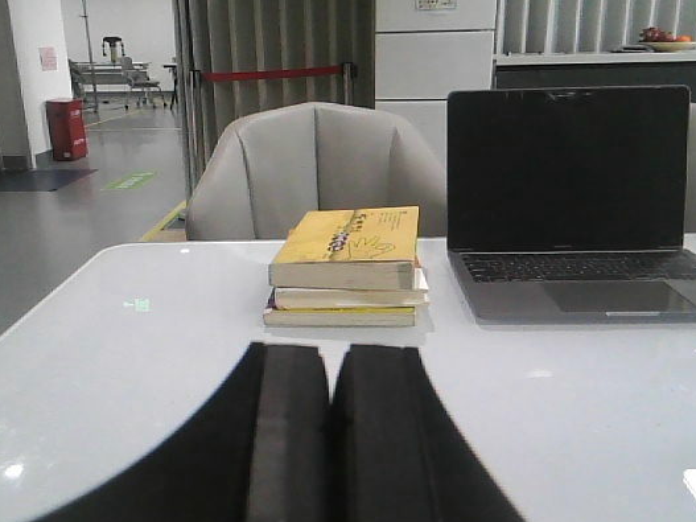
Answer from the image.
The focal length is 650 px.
**Question:** What is the distance between the camera and the spot at pixel (460, 115)? Answer in mm. Leave out the unit.
**Answer:** 812

**Question:** Distance of the spot at pixel (511, 405) relative to the spot at pixel (186, 382)? Answer in mm. Leave out the unit.
**Answer:** 267

**Question:** Checking: how far is the spot at pixel (511, 405) from my camera right now? Answer in mm. Leave out the unit.
**Answer:** 512

**Question:** The spot at pixel (186, 382): how much farther than the spot at pixel (502, 505)? Answer in mm. Leave out the unit.
**Answer:** 471

**Question:** the depth at the spot at pixel (377, 230)? Answer in mm. Leave out the unit.
**Answer:** 736

